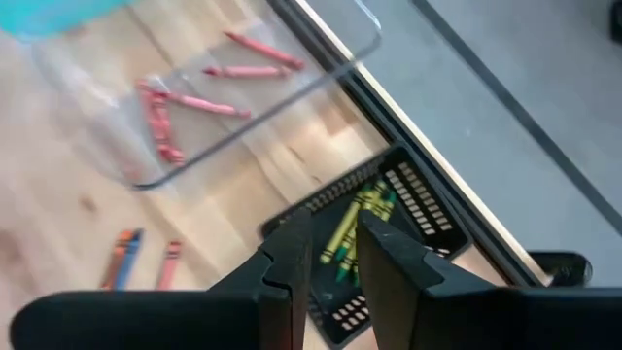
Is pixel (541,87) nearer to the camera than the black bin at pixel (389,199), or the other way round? It's the black bin at pixel (389,199).
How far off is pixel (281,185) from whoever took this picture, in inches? Maybe 12.6in.
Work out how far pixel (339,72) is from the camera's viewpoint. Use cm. Somewhere near 35.1cm.
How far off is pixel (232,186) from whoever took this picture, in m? 0.312m.
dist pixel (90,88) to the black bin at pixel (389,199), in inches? 12.7in
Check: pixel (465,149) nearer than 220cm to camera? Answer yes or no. Yes.
